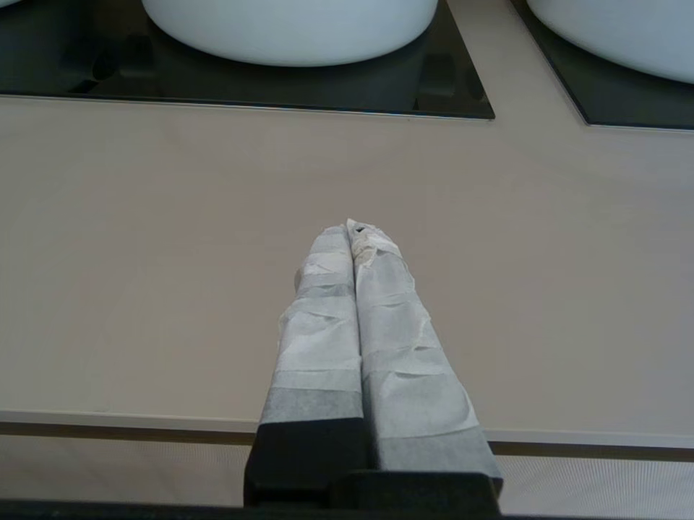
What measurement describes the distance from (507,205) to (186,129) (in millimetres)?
254

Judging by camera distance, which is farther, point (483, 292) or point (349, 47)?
point (349, 47)

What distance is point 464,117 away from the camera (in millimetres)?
405

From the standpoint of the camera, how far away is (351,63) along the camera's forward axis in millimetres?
441

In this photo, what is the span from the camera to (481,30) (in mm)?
512

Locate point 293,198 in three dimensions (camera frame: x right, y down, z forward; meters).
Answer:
(-0.038, -0.044, 0.327)

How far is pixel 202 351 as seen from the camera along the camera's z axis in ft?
0.81

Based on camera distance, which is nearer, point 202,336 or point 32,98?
point 202,336

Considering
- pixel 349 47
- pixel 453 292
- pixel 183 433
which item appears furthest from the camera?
pixel 349 47

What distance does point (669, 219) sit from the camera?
35.1cm

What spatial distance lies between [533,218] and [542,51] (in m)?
0.25

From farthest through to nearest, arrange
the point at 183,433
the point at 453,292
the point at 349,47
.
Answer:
the point at 349,47 → the point at 453,292 → the point at 183,433

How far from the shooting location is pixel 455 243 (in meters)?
0.32

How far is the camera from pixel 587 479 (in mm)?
245

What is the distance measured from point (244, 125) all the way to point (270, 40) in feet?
0.28

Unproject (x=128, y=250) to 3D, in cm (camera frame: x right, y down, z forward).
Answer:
(-13.9, -0.6, 28.5)

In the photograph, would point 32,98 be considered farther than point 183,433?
Yes

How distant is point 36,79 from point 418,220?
0.35 m

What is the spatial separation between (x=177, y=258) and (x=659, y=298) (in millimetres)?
303

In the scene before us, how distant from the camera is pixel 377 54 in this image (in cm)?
44.5

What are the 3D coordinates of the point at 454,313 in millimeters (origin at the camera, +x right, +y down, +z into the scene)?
(63, 32, 281)

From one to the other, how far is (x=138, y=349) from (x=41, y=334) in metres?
0.06

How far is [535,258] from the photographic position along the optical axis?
1.034ft
